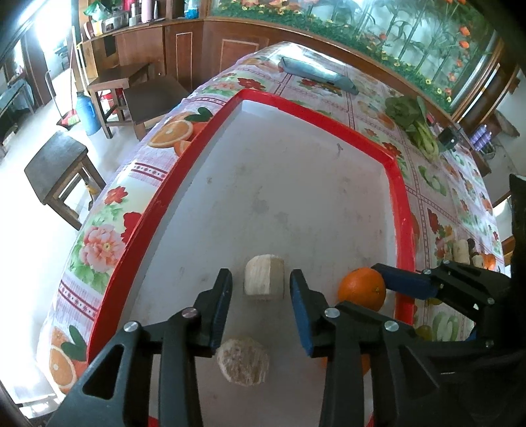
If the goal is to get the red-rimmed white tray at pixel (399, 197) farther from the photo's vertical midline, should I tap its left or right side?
left

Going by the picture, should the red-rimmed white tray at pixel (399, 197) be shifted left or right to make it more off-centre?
right

